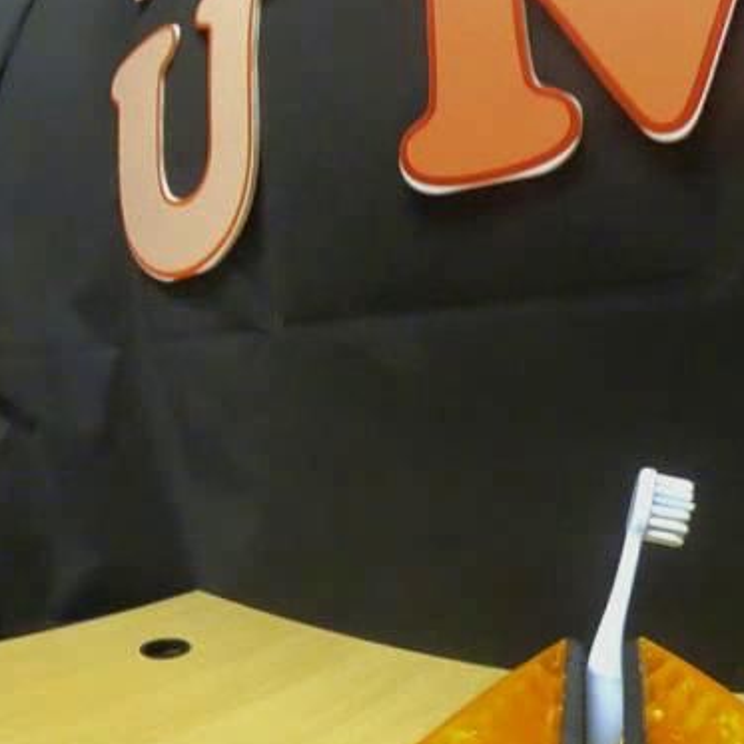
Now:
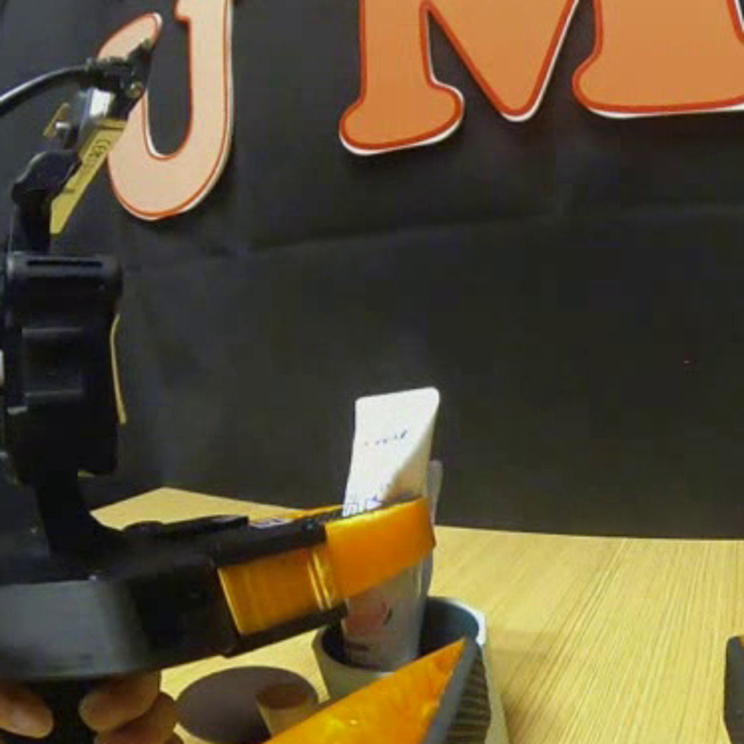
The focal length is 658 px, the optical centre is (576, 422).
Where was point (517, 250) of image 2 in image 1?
[675, 329]
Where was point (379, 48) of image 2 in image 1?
[455, 43]
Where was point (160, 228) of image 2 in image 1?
[177, 292]
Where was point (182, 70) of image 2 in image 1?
[201, 89]
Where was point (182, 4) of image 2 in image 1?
[203, 9]
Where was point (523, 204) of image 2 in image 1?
[683, 260]
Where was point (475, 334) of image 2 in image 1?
[609, 451]
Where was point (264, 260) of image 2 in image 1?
[304, 337]
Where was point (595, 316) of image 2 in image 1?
out of view
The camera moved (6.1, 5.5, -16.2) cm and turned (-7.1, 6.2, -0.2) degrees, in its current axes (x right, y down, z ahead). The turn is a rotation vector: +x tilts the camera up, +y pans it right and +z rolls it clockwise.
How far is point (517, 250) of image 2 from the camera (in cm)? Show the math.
In image 1: (675, 329)
Lens distortion: too large to triangulate
Estimated depth ≈ 49.2 cm
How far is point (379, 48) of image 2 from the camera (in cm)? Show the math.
In image 1: (455, 43)
Lens distortion: too large to triangulate
Estimated depth ≈ 45.0 cm
